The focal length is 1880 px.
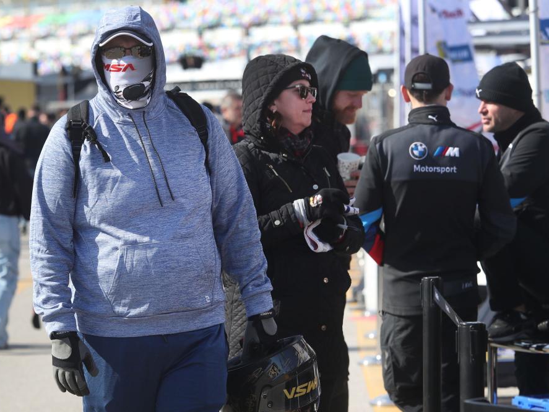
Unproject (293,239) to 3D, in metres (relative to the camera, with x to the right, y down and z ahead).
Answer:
(0.08, 0.14, 7.70)

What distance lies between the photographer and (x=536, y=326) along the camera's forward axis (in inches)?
389

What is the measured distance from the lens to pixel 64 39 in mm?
35393

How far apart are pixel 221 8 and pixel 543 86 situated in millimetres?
20413

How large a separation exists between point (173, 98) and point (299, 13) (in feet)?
84.8

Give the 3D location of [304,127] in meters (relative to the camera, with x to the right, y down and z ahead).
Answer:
(0.13, -0.33, 8.01)

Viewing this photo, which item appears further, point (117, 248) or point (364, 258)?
point (364, 258)

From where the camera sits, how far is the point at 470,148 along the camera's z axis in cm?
865

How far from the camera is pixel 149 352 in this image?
239 inches

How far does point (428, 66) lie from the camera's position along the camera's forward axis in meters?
8.99

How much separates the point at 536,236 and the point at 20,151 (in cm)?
775

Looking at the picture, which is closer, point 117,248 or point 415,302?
point 117,248

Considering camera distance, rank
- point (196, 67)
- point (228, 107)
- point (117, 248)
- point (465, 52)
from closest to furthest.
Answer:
point (117, 248) < point (465, 52) < point (228, 107) < point (196, 67)

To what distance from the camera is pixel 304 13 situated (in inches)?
1262

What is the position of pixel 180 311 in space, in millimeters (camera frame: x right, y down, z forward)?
(-308, 344, 6140)

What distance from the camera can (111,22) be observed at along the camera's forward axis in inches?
245

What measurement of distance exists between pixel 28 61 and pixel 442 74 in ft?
92.6

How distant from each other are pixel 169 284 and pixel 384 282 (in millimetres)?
3156

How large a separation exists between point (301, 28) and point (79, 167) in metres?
26.5

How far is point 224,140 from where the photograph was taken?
21.7 ft

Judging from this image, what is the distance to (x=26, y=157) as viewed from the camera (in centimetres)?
3175

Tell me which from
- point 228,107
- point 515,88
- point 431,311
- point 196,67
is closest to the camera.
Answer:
point 431,311

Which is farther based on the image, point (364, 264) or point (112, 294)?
point (364, 264)
